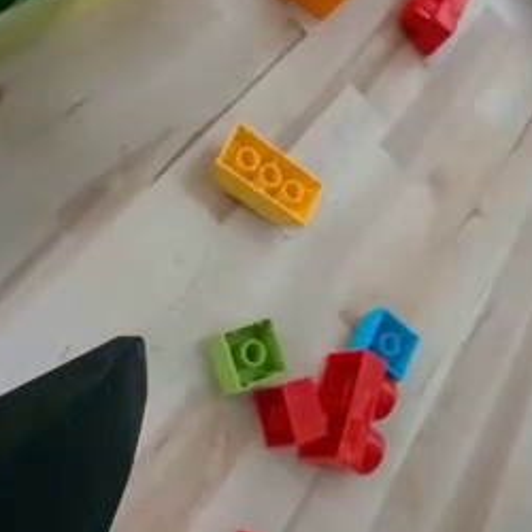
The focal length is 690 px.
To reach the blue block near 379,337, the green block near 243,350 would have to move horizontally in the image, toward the right.
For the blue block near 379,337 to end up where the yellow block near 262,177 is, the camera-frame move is 0.067 m left, 0.092 m up and 0.016 m back.
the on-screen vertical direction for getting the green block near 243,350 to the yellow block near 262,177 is up
